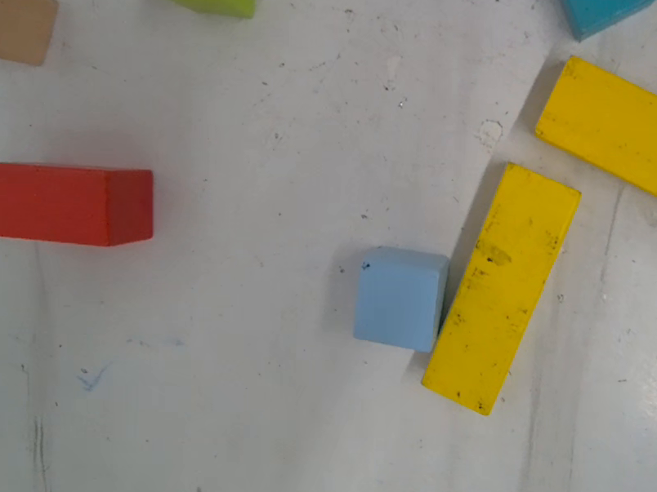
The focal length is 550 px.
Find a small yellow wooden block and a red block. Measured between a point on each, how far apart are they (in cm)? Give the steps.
Small yellow wooden block: at (513, 254), depth ≈ 20.8 cm
Red block: at (60, 204), depth ≈ 22.2 cm
Gap in the image plane ≈ 18.1 cm
Depth gap = 22.2 - 20.8 = 1.4 cm
Distance = √(gap in the image plane² + depth gap²) = √(18.1² + 1.4²) = 18.2 cm
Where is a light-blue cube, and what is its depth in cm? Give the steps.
Location: (399, 275)
Opposite edges: (392, 344), (407, 251)
Size in the image = √((407 - 392)² + (344 - 251)²) = 94 px
Physical size ≈ 3.3 cm
Depth = focal length × physical size / size in the image = 550 × 3.3 / 94 = 19.3 cm
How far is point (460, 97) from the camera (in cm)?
21.9
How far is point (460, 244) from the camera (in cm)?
22.5
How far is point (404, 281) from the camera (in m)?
0.200
